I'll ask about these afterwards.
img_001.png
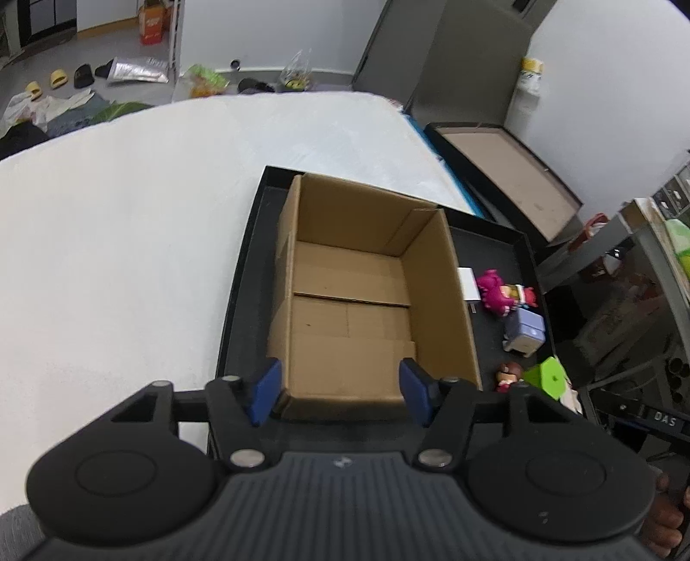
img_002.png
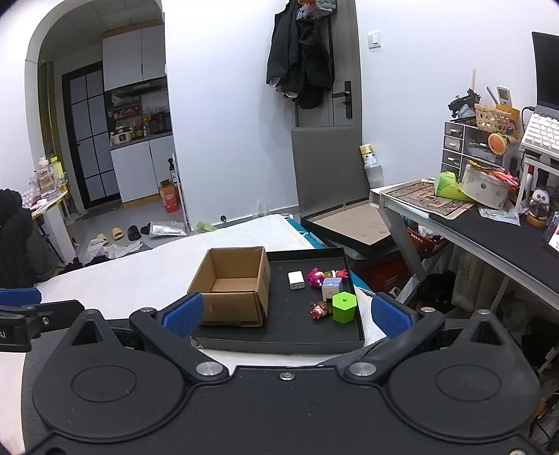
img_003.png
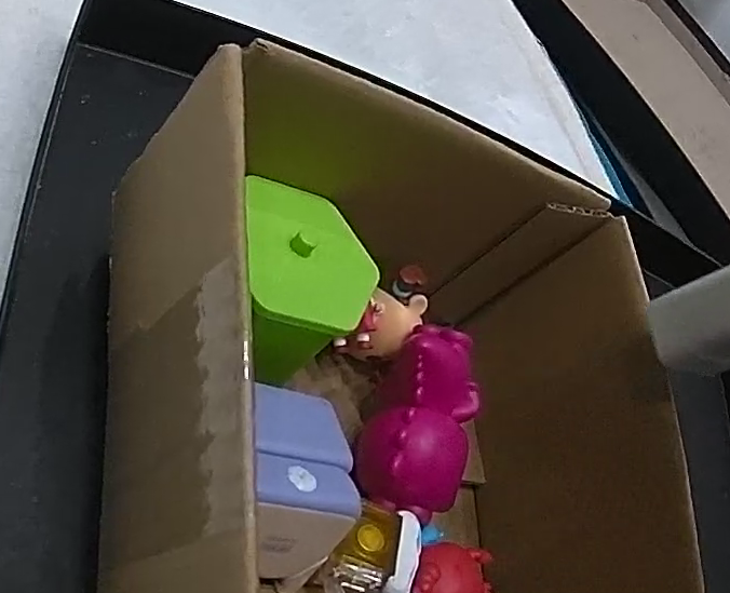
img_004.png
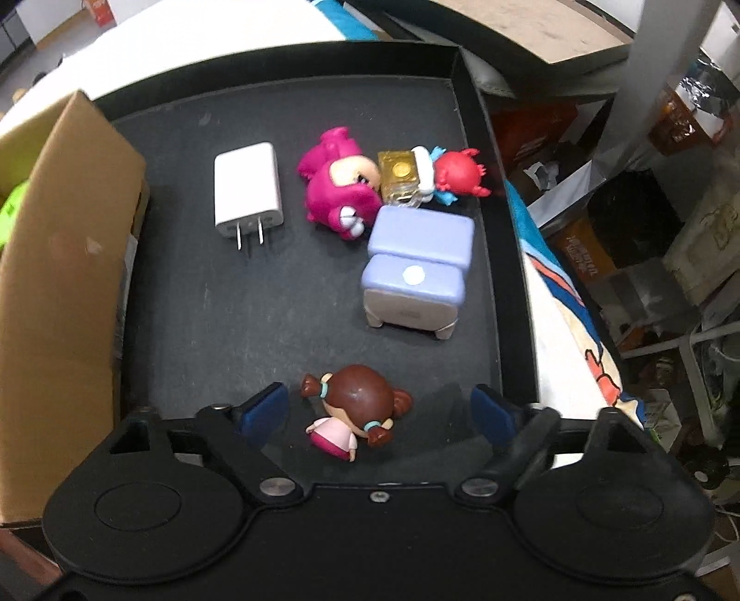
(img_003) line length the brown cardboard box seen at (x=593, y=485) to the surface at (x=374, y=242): 112 mm
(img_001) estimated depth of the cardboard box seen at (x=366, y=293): 347 mm
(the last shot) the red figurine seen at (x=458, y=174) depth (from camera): 174 mm
